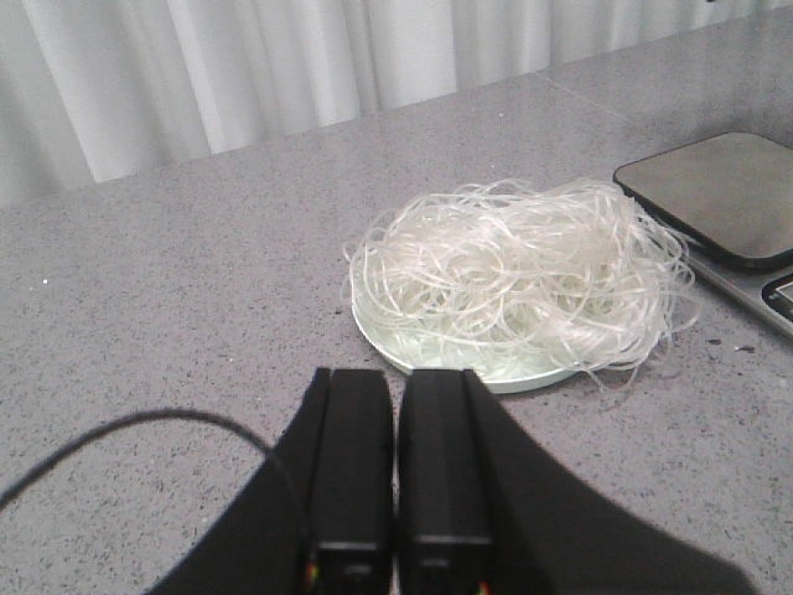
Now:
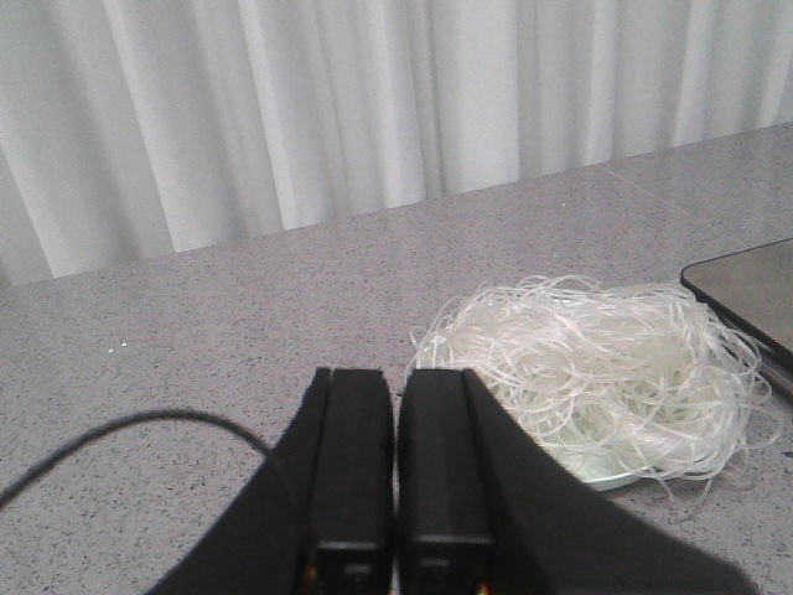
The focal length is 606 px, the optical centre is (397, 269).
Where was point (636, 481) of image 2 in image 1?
[568, 377]
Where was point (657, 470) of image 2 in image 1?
[586, 363]
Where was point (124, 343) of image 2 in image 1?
[45, 280]
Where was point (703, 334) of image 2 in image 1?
[628, 225]
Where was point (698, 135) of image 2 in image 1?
[634, 38]
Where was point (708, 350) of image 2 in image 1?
[633, 241]
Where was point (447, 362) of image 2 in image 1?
[379, 273]
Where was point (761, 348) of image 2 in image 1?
[689, 243]
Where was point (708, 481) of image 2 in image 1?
[634, 369]
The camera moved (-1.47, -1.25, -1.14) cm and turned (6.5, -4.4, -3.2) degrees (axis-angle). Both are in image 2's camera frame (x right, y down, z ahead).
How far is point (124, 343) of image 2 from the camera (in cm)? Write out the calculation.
In image 1: (45, 280)
Lens distortion: small
With the camera's turn undone = (45, 280) rotated by (-6.5, 4.4, 3.2) degrees = (101, 330)
Parallax in x = 101 − 124 = -23 px
Pixels from centre = 101 − 397 = -296 px
Depth = (focal length × move right − pixels from centre × move ahead) ÷ parallax = (606 × (-1.47) − (-296) × (-1.14)) ÷ (-23) = (-890.82 − 337.44) ÷ (-23) = -1228.26 ÷ (-23) = 53.4 cm
